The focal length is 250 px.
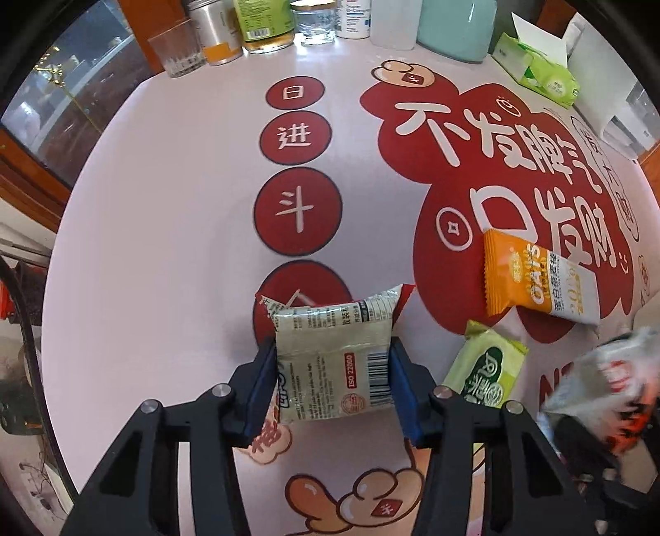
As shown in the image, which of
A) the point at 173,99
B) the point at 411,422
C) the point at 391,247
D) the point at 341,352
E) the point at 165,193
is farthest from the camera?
the point at 173,99

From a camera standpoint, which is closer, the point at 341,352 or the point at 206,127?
the point at 341,352

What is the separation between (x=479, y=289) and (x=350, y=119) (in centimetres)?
15.5

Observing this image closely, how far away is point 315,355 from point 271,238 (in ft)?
0.242

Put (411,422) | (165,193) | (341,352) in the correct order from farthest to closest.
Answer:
1. (165,193)
2. (341,352)
3. (411,422)

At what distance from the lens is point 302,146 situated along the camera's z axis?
0.163 meters

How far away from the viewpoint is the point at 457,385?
102mm

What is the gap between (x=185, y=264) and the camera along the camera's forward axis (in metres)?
0.143

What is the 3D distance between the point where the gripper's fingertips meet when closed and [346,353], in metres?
0.025

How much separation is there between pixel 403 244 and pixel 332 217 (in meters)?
0.044

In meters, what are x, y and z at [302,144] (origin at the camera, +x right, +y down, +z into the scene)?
(-0.018, -0.097, 0.164)

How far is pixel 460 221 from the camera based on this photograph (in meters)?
0.143

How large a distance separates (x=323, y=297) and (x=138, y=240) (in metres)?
0.146

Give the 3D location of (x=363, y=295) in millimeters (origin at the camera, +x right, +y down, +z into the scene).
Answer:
(19, 8, 134)

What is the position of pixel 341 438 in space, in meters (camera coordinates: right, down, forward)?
(0.007, 0.083, 0.114)

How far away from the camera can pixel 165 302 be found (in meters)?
0.137

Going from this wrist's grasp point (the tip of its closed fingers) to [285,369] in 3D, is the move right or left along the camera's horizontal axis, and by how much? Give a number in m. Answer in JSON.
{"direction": "left", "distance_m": 0.018}

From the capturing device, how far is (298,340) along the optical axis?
107mm

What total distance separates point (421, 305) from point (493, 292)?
0.043 meters

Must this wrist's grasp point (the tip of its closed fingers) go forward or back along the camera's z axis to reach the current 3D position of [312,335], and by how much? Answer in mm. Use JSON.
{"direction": "back", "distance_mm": 23}

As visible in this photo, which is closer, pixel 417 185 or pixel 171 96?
pixel 417 185

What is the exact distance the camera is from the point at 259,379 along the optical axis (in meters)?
0.082

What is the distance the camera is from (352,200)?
14.9 cm

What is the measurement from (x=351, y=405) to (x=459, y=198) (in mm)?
143

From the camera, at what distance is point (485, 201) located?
0.147 metres

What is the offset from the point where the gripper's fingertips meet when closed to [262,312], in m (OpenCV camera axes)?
(-0.036, -0.017, 0.003)
